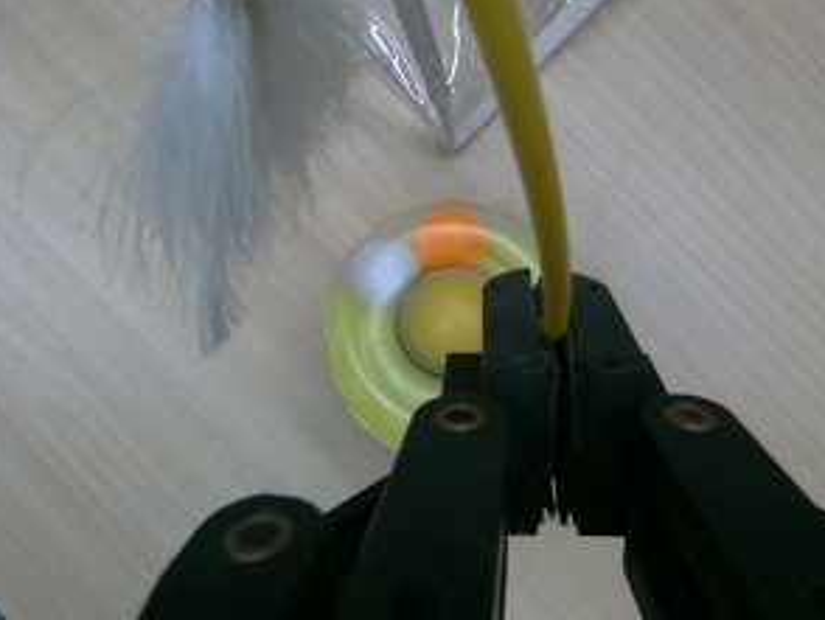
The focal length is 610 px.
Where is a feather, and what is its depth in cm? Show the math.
Position in the image: (206, 197)
Opposite edges: (150, 105), (308, 162)
Size in pixels = √((308 - 150)² + (162 - 105)²) = 168 px
True size ≈ 7.2 cm
Depth = focal length · true size / size in pixels = 610 · 7.2 / 168 = 26.1 cm
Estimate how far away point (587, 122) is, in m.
0.29
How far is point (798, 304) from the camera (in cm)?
29.5
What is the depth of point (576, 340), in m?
0.09
